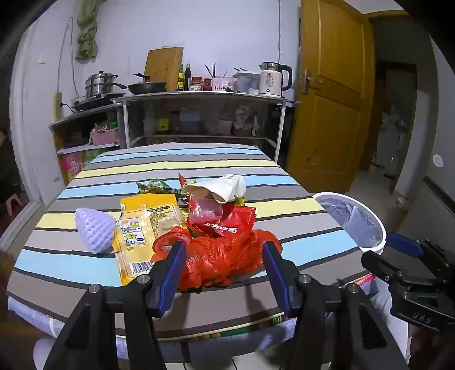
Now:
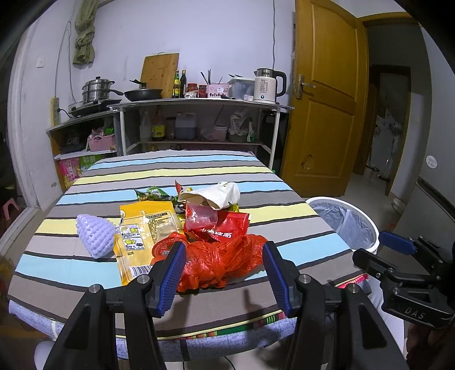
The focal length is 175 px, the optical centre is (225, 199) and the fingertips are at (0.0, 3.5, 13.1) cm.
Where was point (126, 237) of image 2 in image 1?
[126, 232]
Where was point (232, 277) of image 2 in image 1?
[237, 275]
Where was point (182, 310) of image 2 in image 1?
[183, 309]
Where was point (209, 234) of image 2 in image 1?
[213, 229]
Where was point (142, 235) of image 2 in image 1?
[143, 229]
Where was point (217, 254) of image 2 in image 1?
[222, 251]
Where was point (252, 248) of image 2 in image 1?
[259, 244]
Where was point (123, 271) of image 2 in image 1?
[123, 267]
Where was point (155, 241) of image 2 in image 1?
[156, 236]
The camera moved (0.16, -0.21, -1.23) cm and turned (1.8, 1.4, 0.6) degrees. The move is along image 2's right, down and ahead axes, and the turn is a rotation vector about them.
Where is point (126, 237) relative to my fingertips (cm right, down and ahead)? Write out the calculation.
Match in image 1: (126, 232)
Lens distortion: too large to triangulate
Estimated depth ≈ 19.7 cm
Right of the camera ≈ -12.9 cm
Down from the camera ≈ 5.0 cm
Offset = (right, down, depth) − fingertips = (-12.9, 5.0, 19.7) − (0.0, 3.5, 13.1) = (-12.9, 1.5, 6.6) cm
Between the fingers? no
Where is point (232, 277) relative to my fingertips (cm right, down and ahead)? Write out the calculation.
Match in image 1: (237, 275)
Lens distortion: small
Corrected for the turn = (237, 275) rotated by (-1.8, -1.4, -0.6) degrees = (234, 281)
Shift in y = 281 − 277 = 4 px, too small to triangulate
Estimated depth ≈ 17.8 cm
Right of the camera ≈ 0.8 cm
Down from the camera ≈ 8.6 cm
Offset = (right, down, depth) − fingertips = (0.8, 8.6, 17.8) − (0.0, 3.5, 13.1) = (0.8, 5.1, 4.7) cm
Between the fingers? no
